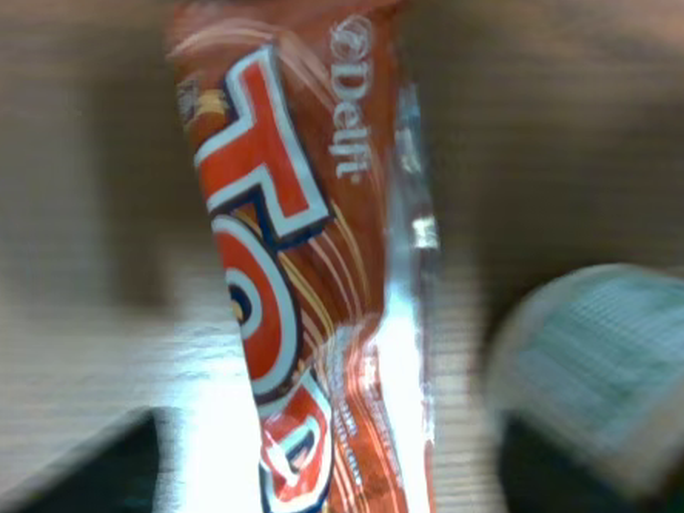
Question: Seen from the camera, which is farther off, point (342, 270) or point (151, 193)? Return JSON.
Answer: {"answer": "point (151, 193)"}

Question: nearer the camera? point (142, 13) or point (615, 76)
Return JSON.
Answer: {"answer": "point (142, 13)"}

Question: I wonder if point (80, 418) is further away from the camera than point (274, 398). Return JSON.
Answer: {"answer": true}

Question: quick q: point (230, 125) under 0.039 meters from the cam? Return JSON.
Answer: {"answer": false}

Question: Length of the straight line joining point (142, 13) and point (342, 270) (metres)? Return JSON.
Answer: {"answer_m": 0.069}

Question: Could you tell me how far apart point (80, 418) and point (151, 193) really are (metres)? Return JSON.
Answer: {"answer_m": 0.058}

